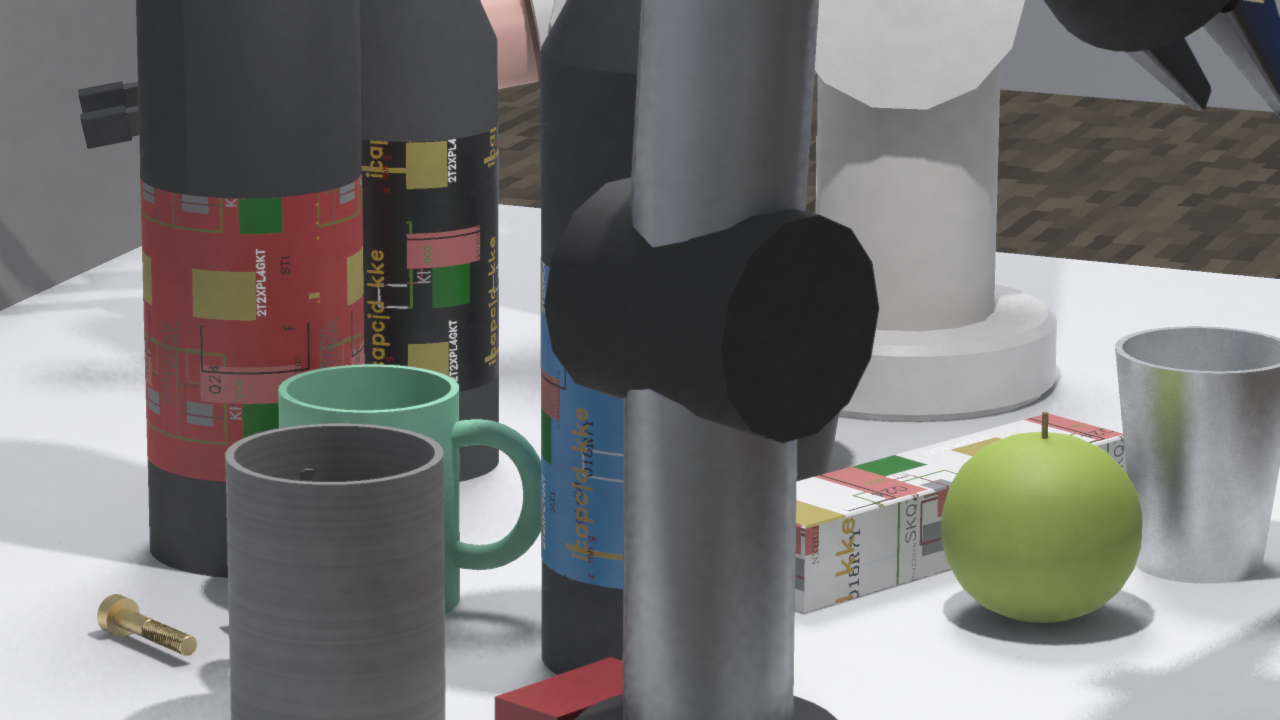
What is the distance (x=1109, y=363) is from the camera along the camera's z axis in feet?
6.829

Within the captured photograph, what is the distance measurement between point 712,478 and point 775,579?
0.044 m

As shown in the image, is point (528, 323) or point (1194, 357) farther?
point (528, 323)

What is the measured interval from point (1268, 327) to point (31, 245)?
0.610 meters

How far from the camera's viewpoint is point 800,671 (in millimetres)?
1653

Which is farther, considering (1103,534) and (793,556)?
(1103,534)

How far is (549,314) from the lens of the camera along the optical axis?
145.3cm

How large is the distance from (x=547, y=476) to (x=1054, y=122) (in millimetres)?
4604

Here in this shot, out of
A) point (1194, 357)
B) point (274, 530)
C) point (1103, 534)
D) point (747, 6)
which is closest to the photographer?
point (747, 6)

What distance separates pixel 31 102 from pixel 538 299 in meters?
0.268

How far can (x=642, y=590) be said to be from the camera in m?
1.458

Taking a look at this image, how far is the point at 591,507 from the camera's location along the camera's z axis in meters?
1.616

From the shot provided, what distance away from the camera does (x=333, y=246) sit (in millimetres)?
1739

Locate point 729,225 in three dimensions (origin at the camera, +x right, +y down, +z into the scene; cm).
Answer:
(2.9, -4.3, 141.7)

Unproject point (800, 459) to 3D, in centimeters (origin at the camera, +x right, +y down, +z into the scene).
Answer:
(6.8, 4.2, 186.1)

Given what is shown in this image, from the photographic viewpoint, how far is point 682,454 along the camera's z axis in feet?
4.712

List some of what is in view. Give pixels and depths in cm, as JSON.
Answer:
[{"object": "mug", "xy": [336, 574], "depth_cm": 153.8}, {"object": "bolt", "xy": [129, 619], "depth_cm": 167.7}]

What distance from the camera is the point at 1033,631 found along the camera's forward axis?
1699mm
